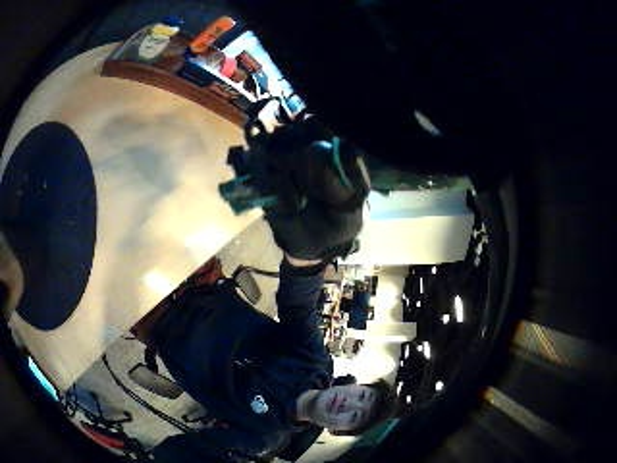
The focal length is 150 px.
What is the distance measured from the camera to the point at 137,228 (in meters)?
0.19

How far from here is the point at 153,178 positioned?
0.21 m

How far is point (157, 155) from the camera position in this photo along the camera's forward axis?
0.20m

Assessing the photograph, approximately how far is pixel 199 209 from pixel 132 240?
0.14m

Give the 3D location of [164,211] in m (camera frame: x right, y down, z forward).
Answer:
(-0.172, -0.043, 0.228)

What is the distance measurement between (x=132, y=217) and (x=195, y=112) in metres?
0.25

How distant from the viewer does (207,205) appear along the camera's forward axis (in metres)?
0.29

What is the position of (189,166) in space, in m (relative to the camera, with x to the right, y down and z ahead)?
(-0.144, -0.134, 0.256)

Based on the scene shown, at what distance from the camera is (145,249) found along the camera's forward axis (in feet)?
0.67

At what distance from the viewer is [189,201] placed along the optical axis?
26.4 centimetres

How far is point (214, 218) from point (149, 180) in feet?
0.49

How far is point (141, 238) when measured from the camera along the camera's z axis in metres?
0.20

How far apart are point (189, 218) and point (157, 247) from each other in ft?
0.27

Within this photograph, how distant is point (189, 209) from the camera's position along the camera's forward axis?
0.27 m

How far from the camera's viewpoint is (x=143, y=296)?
0.20 m

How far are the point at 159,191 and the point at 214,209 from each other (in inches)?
4.70

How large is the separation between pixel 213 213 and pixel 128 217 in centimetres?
16.4

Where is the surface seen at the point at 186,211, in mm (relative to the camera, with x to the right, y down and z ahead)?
(-146, -46, 259)
